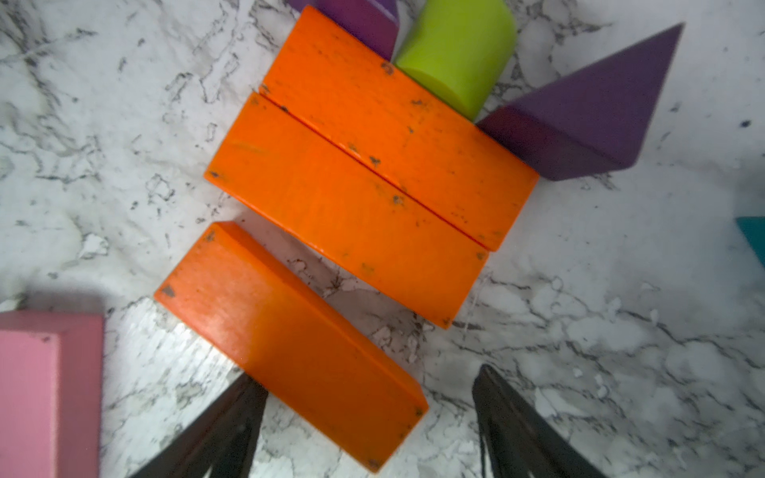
Q: If this photo were mirrored by mistake, on which side of the loose orange wooden bar would the lime-green wooden stub appear, right or left?
A) right
B) left
A: B) left
Q: If you flipped this picture across its vertical axis, on which side of the lime-green wooden stub would the loose orange wooden bar be: left or right?
A) left
B) right
A: B) right
